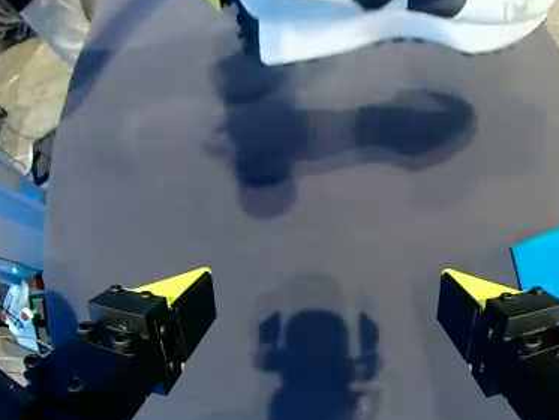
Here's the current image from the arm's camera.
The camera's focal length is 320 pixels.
Question: Can you tell how far pixel (372, 69) is from the camera (millimeters)?
Answer: 404 mm

Question: Which of pixel (221, 75) or pixel (361, 36) is the shorter distance from the camera?
Answer: pixel (361, 36)

Question: Estimate how far from the lens pixel (144, 387) is. Answer in millimeters.
Answer: 67 mm

Question: which one is more distant pixel (465, 83) or pixel (282, 3)
Answer: pixel (465, 83)

Question: I want to know how far pixel (408, 416) is from the camera. Answer in millimeters.
Answer: 289 mm

Question: How far is pixel (144, 387) located from pixel (282, 3) (millimeters)?
Answer: 203 mm

